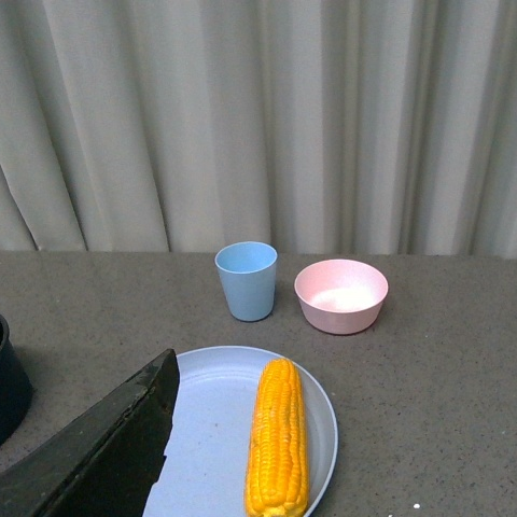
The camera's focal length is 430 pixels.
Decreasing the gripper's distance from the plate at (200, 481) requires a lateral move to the left.
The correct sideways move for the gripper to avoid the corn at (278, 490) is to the right.
